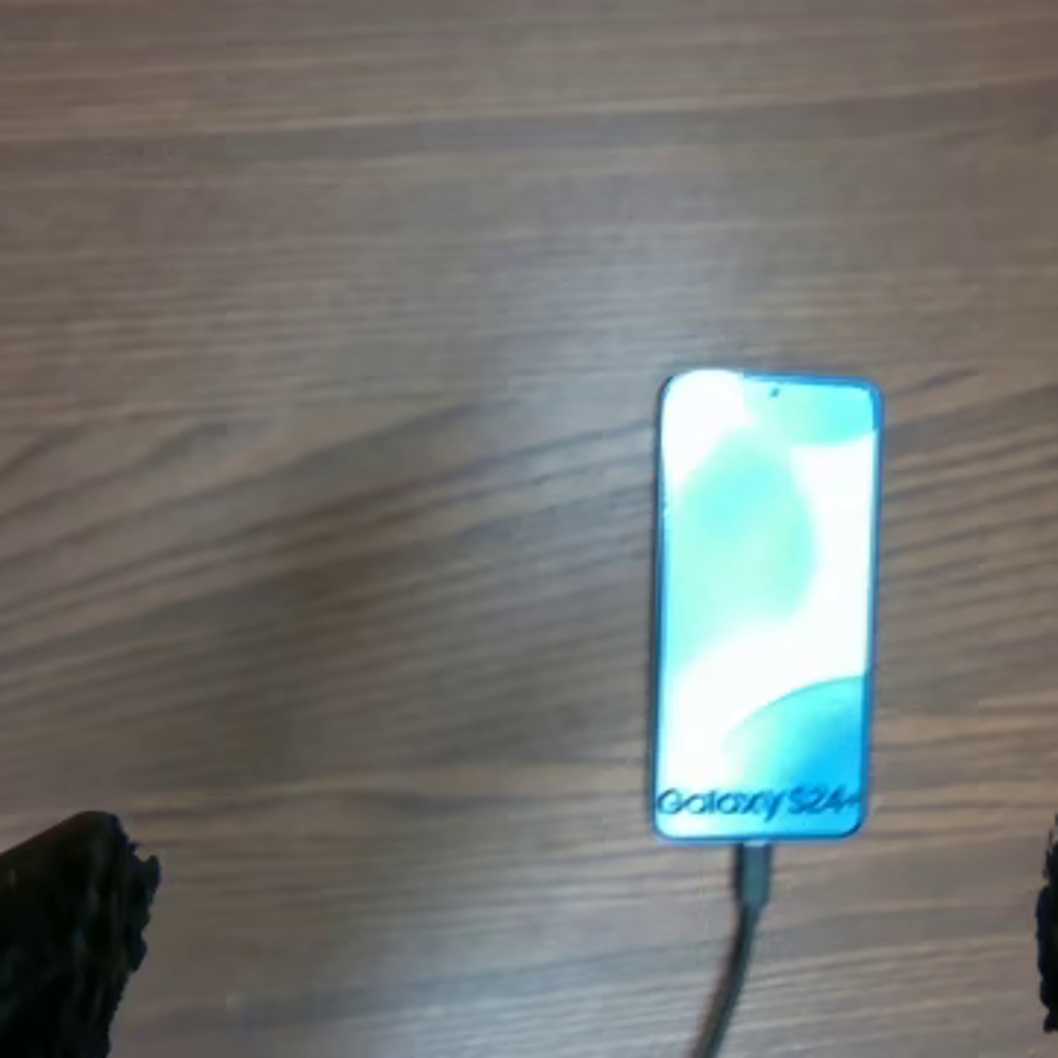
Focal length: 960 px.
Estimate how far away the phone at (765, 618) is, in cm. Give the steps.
True size ≈ 15.8 cm
Opposite edges: (760, 838), (772, 374)
Apparent size = √((772 - 760)² + (838 - 374)²) = 464 px
Depth = focal length × true size / apparent size = 960 × 15.8 / 464 = 32.7 cm
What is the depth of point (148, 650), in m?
0.307
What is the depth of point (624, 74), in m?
0.320
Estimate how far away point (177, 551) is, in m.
0.307
